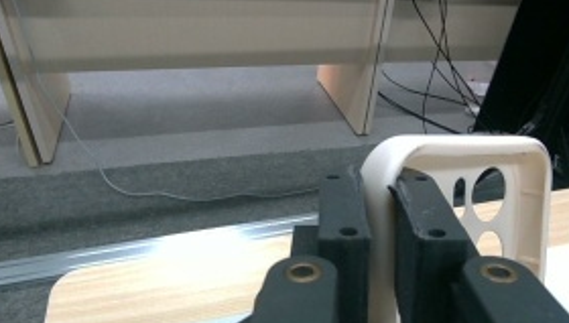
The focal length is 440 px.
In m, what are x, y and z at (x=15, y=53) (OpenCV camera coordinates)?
(-0.807, -0.325, 1.441)

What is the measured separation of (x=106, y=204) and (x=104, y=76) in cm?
101.5

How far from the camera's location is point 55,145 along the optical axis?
176.5 centimetres

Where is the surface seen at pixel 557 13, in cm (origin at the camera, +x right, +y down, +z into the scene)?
(81.9, -44.7, 124.1)

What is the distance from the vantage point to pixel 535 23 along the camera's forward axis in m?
1.288

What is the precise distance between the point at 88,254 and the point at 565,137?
59.42 inches

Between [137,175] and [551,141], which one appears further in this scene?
[137,175]

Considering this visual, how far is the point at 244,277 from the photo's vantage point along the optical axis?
1.343ft

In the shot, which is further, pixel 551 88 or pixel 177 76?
pixel 177 76

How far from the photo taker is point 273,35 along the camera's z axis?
1.576 meters

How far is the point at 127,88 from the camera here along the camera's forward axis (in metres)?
2.187

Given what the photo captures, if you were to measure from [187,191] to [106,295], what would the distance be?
1170mm

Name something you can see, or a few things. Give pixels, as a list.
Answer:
- case (511, 196)

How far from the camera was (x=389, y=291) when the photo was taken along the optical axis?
0.316 ft

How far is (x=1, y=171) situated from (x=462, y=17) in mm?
1740

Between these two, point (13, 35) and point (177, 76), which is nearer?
point (13, 35)

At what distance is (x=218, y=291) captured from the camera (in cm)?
39.6

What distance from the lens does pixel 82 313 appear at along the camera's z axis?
1.230ft
